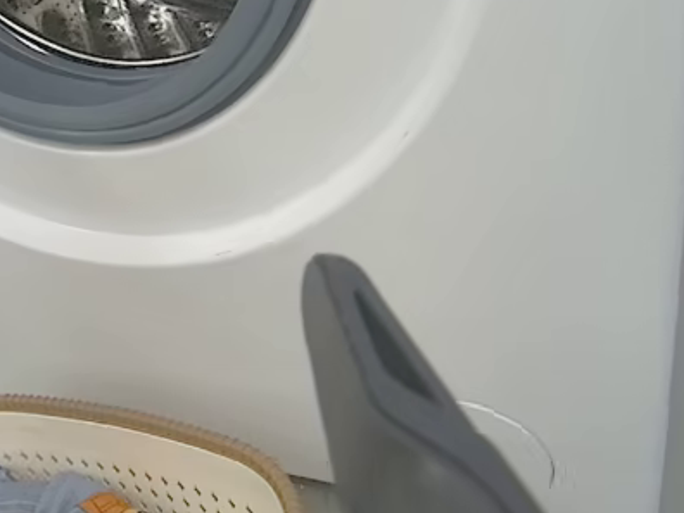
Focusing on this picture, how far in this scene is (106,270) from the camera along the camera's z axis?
502mm

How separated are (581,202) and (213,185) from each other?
18.0 centimetres

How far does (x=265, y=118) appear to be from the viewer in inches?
16.62

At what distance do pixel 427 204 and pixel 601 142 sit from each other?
0.08m

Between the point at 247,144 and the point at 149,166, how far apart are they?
0.212ft

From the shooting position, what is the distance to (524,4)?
33.2 cm

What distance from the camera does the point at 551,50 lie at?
1.125 ft

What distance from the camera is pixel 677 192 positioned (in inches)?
14.77

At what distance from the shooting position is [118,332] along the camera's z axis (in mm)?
542

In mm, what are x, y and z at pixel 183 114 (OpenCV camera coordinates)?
(-80, -72, 432)

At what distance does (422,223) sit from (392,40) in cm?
8.9

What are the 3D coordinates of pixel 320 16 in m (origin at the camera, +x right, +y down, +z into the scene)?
(-0.008, -0.106, 0.376)

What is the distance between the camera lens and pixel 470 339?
461mm

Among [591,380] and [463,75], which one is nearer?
[463,75]

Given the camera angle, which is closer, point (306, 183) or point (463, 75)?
point (463, 75)

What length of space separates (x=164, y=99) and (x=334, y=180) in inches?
3.73

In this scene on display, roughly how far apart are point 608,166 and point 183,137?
0.658 feet

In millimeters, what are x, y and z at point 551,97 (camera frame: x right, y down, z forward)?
(79, -63, 357)

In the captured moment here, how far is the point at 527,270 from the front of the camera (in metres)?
0.42

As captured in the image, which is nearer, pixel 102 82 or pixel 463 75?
pixel 463 75

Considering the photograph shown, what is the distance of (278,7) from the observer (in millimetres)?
373
